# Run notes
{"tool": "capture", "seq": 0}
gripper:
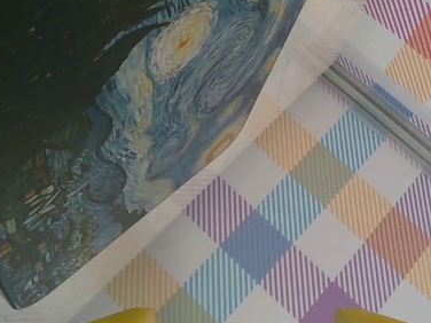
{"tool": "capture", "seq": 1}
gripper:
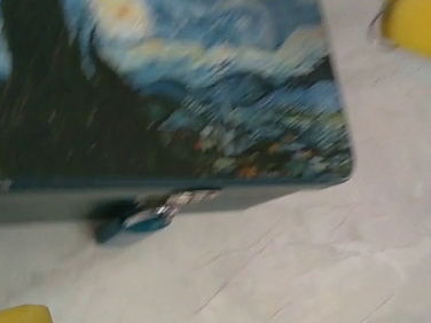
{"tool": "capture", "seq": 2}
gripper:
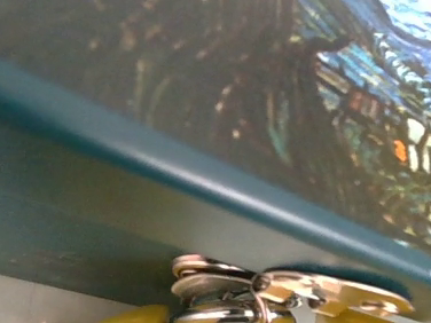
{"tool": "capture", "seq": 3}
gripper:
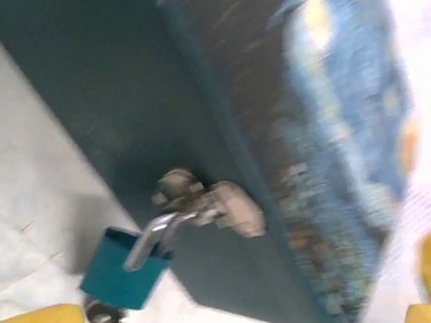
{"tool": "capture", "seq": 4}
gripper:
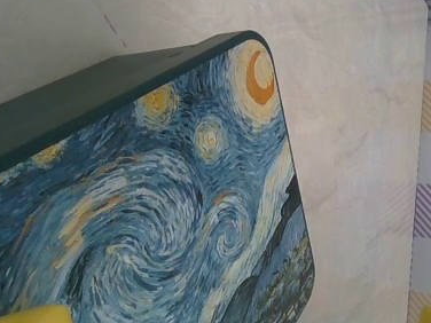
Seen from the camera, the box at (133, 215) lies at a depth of 12.2 cm.
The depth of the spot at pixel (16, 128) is 11.3 cm.
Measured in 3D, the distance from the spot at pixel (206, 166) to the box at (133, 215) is 3.3 cm.
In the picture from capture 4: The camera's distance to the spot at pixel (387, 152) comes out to 55.1 cm.
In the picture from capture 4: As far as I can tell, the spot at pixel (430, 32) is 75.1 cm from the camera.
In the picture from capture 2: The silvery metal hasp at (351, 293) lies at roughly 5.6 cm from the camera.
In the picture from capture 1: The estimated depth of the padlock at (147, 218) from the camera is 18.1 cm.
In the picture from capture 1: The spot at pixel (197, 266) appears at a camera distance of 23.1 cm.
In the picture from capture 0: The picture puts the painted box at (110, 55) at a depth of 9.2 cm.
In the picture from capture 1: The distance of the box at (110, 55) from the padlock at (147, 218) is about 6.7 cm.
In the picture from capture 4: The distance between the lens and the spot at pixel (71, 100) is 13.0 cm.
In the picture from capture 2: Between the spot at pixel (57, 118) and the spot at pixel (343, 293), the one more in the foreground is the spot at pixel (57, 118).
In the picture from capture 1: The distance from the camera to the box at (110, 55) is 14.7 cm.
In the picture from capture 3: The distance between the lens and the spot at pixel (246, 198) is 12.6 cm.
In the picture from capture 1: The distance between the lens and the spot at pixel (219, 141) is 16.4 cm.
